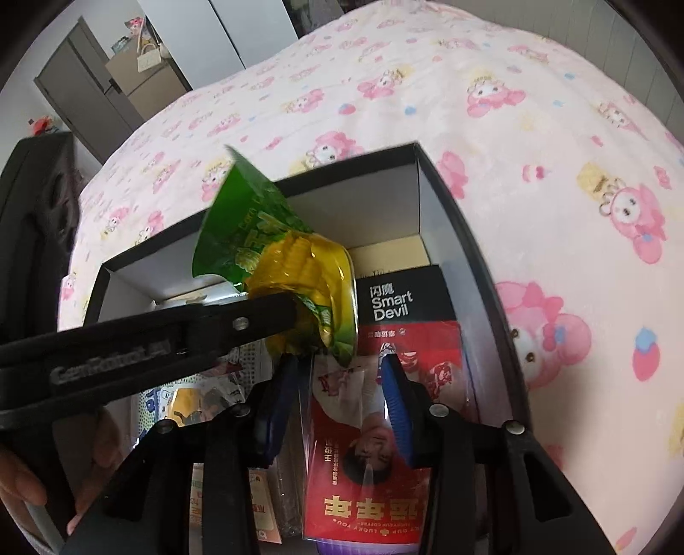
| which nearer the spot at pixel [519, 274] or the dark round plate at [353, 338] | no dark round plate in this image |
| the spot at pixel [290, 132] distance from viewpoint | 34.1cm |
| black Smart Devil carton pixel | [397, 299] |
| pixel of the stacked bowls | no stacked bowls visible |
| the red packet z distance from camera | 11.8cm |
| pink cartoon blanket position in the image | [513, 106] |
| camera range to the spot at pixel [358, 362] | 15.0cm |
